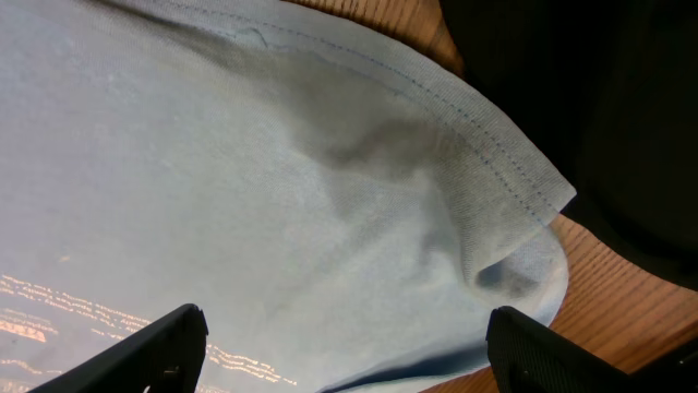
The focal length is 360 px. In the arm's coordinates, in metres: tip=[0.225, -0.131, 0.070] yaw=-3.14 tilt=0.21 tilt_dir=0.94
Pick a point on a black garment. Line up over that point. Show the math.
Black garment: pixel (590, 98)
Where the gripper would land: (368, 179)
Error right in the image ≈ 0.072 m
Error up in the image ≈ 0.044 m
Image right, in the arm's axes = (cos(yaw), sin(yaw)) = (cos(-3.14), sin(-3.14)) = (-1.000, -0.002)
Image up, in the arm's axes = (-sin(yaw), cos(yaw)) = (0.002, -1.000)
Move = error right × image right + error up × image up = 0.072 × (-1.000, -0.002) + 0.044 × (0.002, -1.000) = (-0.072, -0.044) m
Target = tip + move = (0.225, -0.131) + (-0.072, -0.044) = (0.153, -0.175) m
Distance to move = √((-0.072)² + (-0.044)²) = 0.084 m
Already lined up (within 0.02 m)? 0.084 ≥ 0.02, so no
